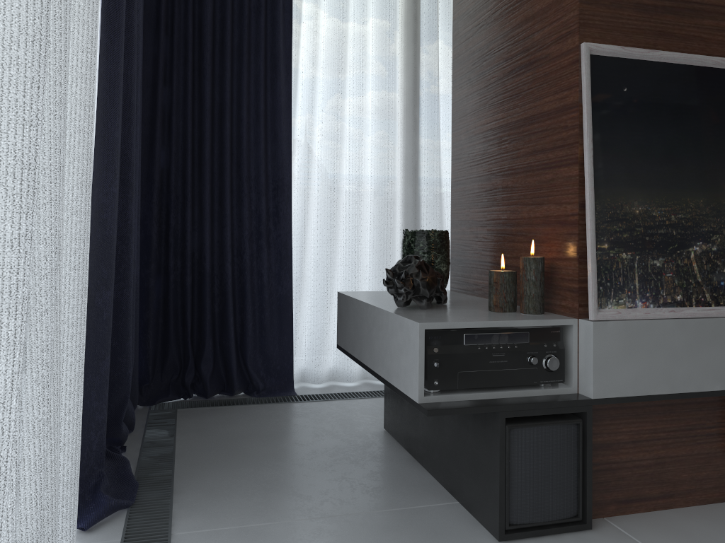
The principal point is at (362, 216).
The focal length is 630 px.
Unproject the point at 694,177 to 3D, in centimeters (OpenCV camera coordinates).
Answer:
(88, -10, 166)

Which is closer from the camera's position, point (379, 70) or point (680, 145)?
point (680, 145)

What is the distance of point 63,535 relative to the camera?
48.2 inches

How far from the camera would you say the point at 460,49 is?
7.53 ft

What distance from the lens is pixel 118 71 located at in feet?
5.57

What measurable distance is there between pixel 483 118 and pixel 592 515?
1218mm

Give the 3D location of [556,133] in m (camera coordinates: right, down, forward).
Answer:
(0.52, -0.22, 1.68)

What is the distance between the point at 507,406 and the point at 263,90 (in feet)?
5.99

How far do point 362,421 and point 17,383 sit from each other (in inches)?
69.5

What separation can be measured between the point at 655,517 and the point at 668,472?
12 cm

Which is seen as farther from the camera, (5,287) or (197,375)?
(197,375)

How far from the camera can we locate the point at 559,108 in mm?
1674

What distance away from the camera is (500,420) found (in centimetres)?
145

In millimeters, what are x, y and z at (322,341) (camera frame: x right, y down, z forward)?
(-186, 586, 2903)

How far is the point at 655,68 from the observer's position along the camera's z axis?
1.65 m

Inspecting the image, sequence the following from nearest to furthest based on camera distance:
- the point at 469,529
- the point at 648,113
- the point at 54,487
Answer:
1. the point at 54,487
2. the point at 469,529
3. the point at 648,113

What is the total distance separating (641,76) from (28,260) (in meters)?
1.49

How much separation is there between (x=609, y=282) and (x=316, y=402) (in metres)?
1.48

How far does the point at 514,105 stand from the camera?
1.91m

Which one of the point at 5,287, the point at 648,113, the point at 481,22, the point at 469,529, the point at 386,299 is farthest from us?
the point at 481,22

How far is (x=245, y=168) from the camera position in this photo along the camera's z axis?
2742 mm

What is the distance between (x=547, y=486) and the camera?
1483 millimetres
